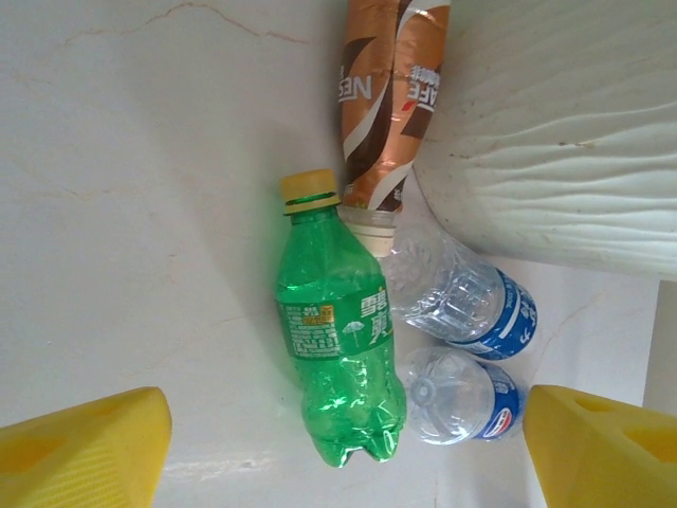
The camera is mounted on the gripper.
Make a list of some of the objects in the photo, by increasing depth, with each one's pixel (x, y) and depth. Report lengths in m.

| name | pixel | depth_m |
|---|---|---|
| green plastic bottle | [333, 307] | 0.208 |
| white textured pot | [552, 132] | 0.210 |
| clear plastic bottle | [437, 286] | 0.251 |
| clear plastic bottle | [453, 397] | 0.267 |

